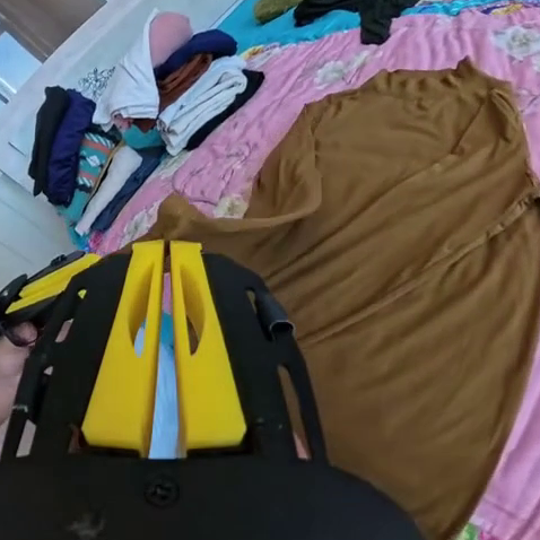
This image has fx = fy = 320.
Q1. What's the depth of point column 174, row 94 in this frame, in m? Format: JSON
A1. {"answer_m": 0.699}

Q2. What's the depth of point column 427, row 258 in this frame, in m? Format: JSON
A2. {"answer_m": 0.342}

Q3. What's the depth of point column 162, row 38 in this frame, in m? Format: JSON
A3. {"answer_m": 0.598}

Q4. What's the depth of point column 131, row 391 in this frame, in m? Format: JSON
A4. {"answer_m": 0.063}

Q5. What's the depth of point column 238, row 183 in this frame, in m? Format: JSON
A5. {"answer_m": 0.586}

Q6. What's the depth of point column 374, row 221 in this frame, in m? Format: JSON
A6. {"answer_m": 0.401}

